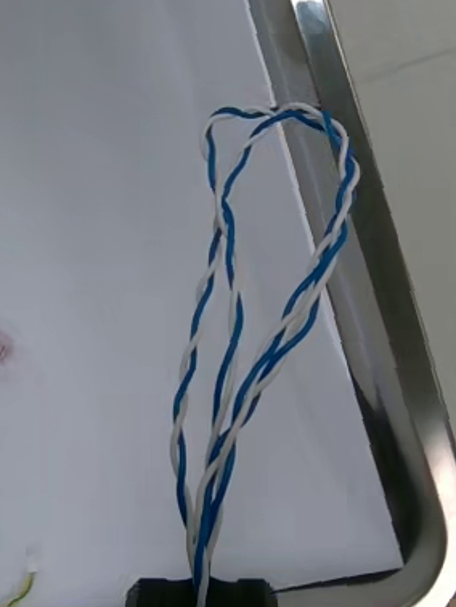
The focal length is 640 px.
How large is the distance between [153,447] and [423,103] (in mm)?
156

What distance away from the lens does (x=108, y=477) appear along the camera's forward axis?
233 millimetres

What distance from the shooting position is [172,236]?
8.81 inches

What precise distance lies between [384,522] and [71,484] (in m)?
0.11

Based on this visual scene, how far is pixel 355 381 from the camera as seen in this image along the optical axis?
0.751 feet

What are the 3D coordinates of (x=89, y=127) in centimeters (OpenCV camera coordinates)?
(-4.9, -6.2, 21.9)

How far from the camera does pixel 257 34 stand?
8.48 inches

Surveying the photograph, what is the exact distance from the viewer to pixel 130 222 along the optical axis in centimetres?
22.3

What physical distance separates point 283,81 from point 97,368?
12.0 centimetres

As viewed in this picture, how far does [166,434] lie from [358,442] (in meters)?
0.07

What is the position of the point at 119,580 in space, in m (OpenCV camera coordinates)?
(-0.041, 0.103, 0.236)

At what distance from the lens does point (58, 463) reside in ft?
0.76

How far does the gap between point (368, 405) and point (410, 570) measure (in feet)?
0.19

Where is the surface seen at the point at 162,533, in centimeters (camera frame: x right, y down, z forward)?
(-2.4, 8.5, 23.5)

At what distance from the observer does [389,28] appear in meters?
0.22

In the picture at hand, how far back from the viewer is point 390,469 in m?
0.23

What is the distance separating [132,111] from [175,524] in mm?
150

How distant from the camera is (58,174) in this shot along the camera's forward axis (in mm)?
221
